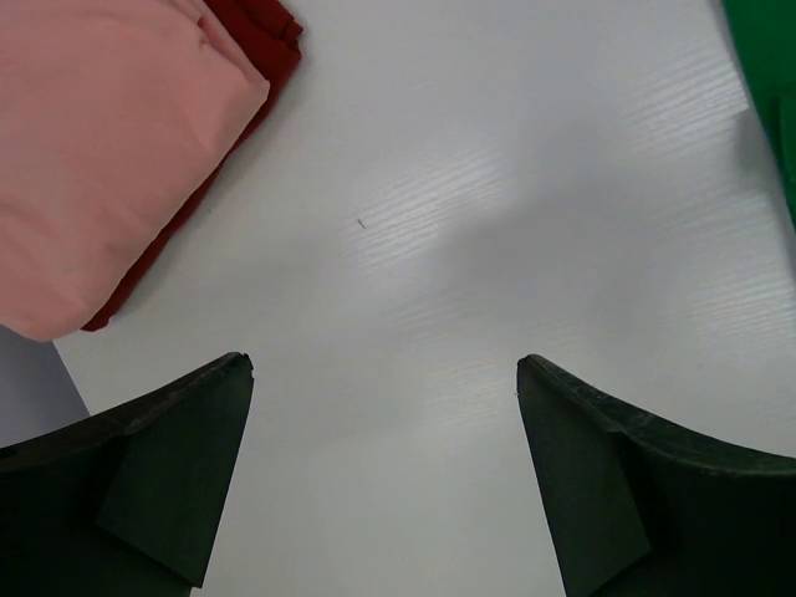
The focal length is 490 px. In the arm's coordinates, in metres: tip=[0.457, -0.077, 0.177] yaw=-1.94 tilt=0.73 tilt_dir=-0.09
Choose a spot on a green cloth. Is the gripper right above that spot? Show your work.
Green cloth: pixel (761, 24)
Spot straight below the gripper: (455, 283)
Gap right in the picture ≈ 0.148 m
Gap up in the picture ≈ 0.130 m
Picture right, in the arm's axes = (cos(yaw), sin(yaw)) = (cos(-1.94), sin(-1.94)) = (-0.361, -0.933)
Picture up, in the arm's axes = (-sin(yaw), cos(yaw)) = (0.933, -0.361)
Move = gap right * picture right + gap up * picture up = 0.148 * (-0.361, -0.933) + 0.130 * (0.933, -0.361) = (0.068, -0.185) m
Target = tip + move = (0.457, -0.077) + (0.068, -0.185) = (0.525, -0.262) m
Distance to move = sqrt(0.068^2 + (-0.185)^2) = 0.197 m
Lined up (within 0.02 m)? 0.197 >= 0.02, so no
